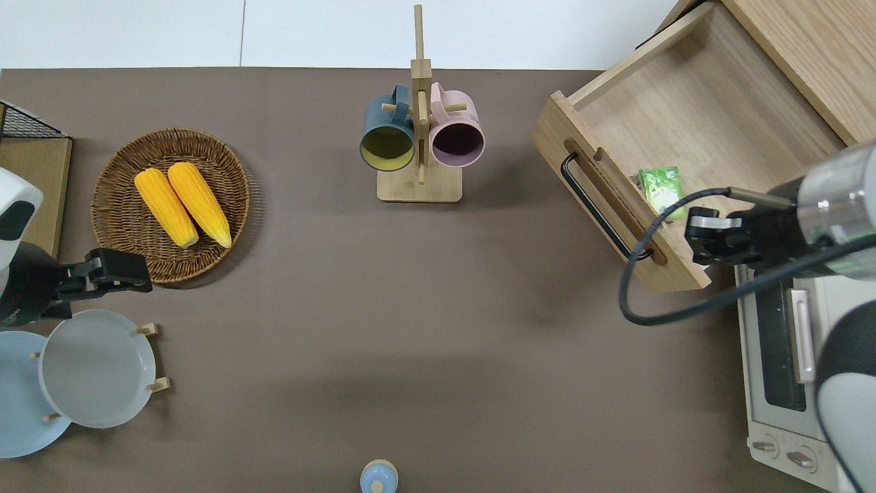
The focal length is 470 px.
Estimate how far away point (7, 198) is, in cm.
34.0
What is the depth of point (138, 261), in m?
0.474
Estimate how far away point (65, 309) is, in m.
0.512
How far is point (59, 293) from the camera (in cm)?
43.0
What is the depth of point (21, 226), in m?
0.352
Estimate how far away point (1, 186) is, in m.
0.341
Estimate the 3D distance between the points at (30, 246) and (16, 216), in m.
0.065
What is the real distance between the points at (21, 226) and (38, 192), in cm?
2.7
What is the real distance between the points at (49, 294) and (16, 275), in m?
0.038
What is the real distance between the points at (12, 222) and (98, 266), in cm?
8.7
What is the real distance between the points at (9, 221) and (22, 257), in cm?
5.0
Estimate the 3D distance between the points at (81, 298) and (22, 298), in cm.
7.1
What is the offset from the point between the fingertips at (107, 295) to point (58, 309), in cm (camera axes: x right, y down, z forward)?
-3.9, 1.3, -1.8
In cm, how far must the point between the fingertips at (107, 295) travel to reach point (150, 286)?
4.8
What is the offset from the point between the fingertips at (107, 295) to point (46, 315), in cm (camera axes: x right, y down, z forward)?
-3.6, 1.7, -3.6
